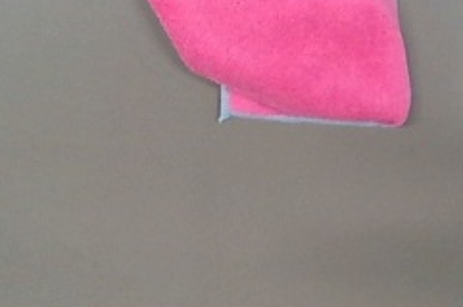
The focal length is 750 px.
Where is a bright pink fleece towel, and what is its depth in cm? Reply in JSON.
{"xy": [279, 22], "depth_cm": 51.2}
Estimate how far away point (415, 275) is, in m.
0.582
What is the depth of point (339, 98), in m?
0.541
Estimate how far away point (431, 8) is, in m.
0.540
